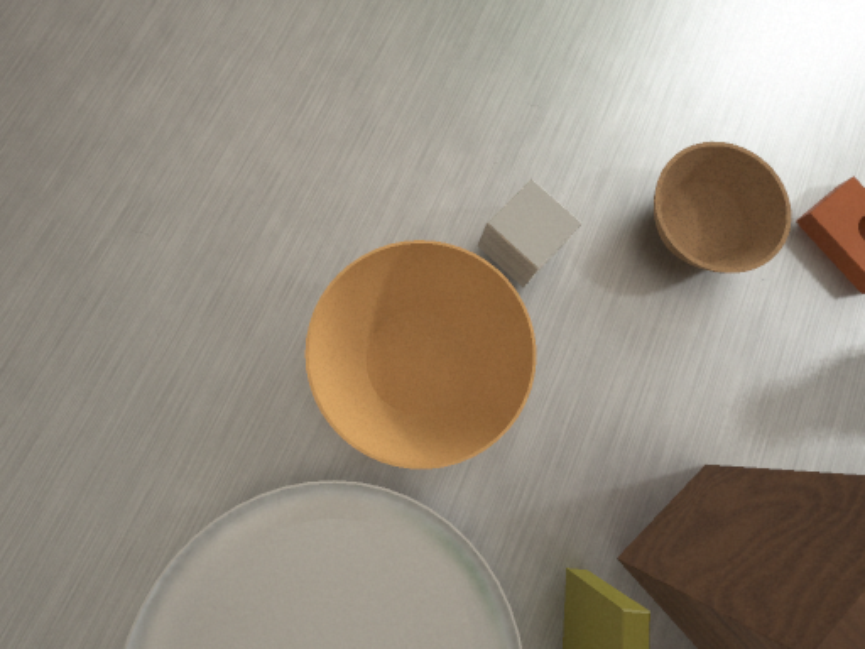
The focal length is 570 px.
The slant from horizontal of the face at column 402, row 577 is 0 degrees.
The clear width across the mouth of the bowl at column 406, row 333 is 11.7 cm.
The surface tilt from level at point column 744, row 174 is 65 degrees.
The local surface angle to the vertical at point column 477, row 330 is 47 degrees.
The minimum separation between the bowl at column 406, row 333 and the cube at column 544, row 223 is 2.0 cm.
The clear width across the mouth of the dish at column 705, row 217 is 7.9 cm.
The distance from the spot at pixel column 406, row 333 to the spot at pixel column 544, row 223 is 10.3 cm.
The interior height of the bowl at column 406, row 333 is 4.3 cm.
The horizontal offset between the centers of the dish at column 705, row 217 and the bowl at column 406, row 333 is 20.6 cm.
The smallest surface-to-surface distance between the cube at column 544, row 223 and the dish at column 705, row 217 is 5.0 cm.
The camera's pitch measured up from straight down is 12 degrees.
